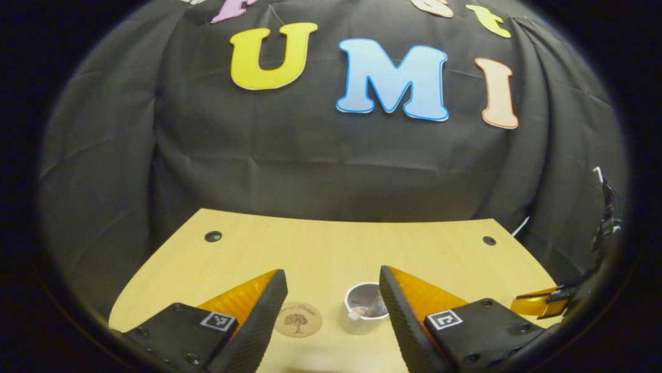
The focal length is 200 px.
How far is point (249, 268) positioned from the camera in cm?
40.8

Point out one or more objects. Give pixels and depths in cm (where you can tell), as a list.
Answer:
- round brown coaster (298, 320): 28.5 cm
- white cylindrical cup (362, 310)
- light wooden desktop (321, 248): 48.9 cm

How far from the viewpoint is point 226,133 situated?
2.071ft

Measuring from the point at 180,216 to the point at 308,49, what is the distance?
960 mm

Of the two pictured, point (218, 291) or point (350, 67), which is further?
point (350, 67)

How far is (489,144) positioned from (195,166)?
1.127 m

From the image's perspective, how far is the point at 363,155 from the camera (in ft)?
2.142

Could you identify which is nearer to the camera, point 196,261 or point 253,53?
point 196,261

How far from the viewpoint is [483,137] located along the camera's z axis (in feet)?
1.698

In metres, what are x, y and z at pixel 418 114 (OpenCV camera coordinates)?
(0.276, -0.260, 0.545)

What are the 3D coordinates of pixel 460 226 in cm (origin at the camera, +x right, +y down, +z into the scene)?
(42.5, 14.9, 53.9)

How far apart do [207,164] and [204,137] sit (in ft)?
0.403

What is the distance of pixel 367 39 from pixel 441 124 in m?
0.401

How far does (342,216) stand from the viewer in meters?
0.738

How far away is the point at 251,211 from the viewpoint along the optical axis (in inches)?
28.65

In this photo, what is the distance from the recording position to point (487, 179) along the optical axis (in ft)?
1.877

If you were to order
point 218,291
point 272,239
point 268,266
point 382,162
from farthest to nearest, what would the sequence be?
point 382,162 → point 272,239 → point 268,266 → point 218,291

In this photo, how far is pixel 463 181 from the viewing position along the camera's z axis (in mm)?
583
